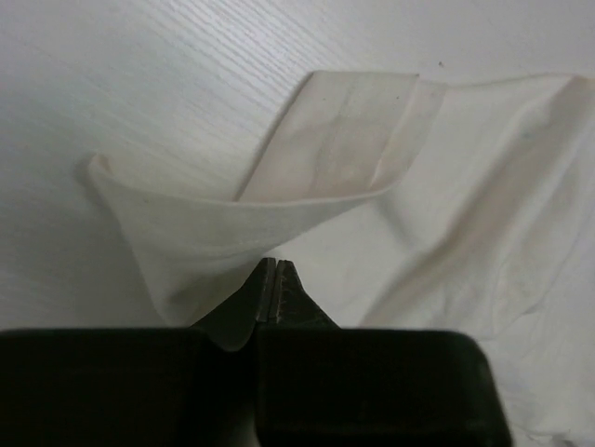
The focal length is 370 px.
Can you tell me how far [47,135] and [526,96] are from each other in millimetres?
202

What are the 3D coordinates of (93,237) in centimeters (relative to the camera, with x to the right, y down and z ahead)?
(-6.9, 0.4, 12.6)

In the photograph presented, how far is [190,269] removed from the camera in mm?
137

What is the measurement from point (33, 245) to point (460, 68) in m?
0.18

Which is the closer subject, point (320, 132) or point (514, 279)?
point (320, 132)

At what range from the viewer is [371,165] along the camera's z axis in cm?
14.6

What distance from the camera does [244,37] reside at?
126 millimetres

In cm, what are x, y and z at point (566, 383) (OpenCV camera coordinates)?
(22.8, 12.9, 29.8)

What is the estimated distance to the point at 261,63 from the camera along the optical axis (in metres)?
0.13

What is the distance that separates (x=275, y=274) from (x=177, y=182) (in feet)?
0.16

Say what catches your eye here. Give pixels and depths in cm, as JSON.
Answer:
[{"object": "white t-shirt", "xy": [483, 186], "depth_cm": 17.3}]

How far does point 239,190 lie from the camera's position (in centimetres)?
13.9

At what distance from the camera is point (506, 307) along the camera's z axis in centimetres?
17.7

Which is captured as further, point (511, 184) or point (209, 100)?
point (511, 184)

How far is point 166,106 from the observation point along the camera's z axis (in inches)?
4.85

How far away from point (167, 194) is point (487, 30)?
15.6cm

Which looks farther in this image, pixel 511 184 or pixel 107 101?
pixel 511 184

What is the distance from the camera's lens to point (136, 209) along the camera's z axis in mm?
124
